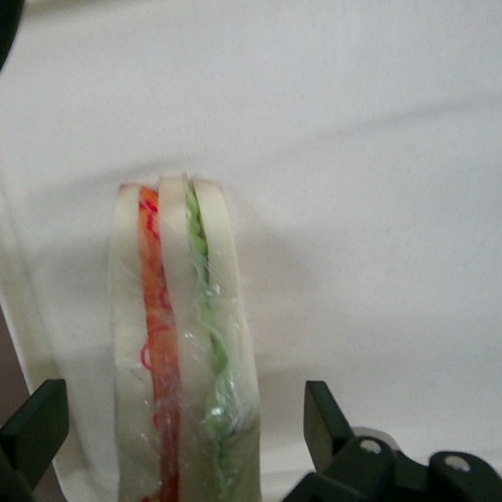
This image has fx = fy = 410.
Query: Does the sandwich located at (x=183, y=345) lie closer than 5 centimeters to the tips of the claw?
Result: Yes
